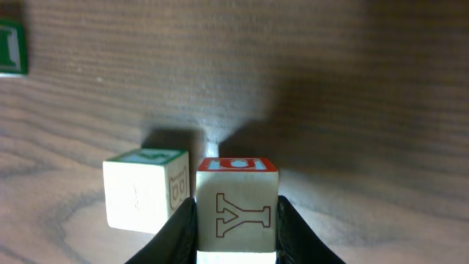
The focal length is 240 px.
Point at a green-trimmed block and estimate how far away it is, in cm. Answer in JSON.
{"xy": [13, 59], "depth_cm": 13.2}
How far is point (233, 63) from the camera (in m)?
0.115
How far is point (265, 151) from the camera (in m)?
0.118
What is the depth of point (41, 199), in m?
0.152
